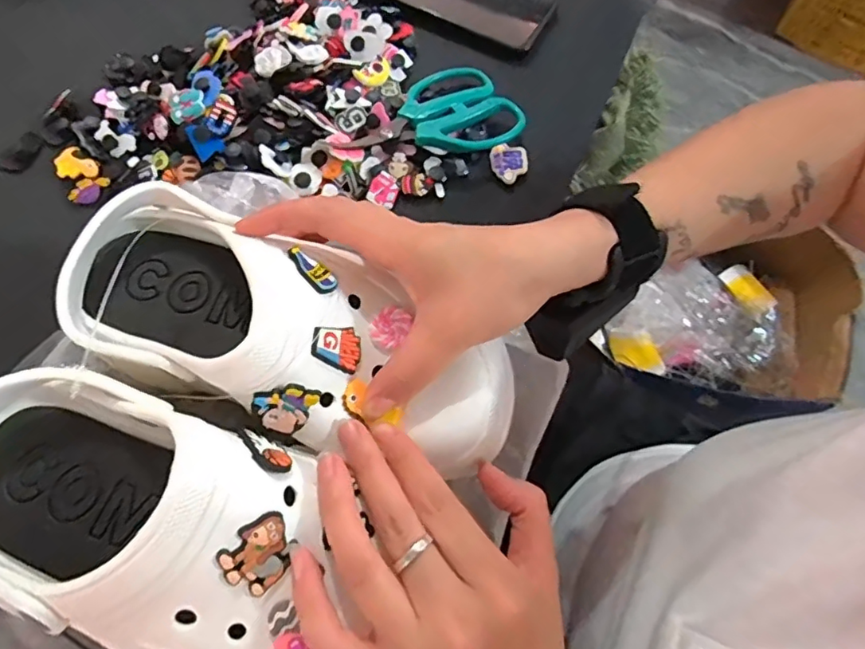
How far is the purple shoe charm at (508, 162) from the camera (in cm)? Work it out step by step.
Edges: (507, 144), (507, 186)
True span across the line of sight ≈ 3.0 cm
Apparent span = 186 - 144 = 42 px
Focal length ≈ 550 px
Distance from the camera = focal length × true span / apparent span = 550 × 3.0 / 42 = 39.3 cm
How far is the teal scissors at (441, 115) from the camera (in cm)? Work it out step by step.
Edges: (339, 142), (508, 142)
True span across the line of sight ≈ 12.5 cm
Apparent span = 508 - 339 = 169 px
Distance from the camera = focal length × true span / apparent span = 550 × 12.5 / 169 = 40.7 cm
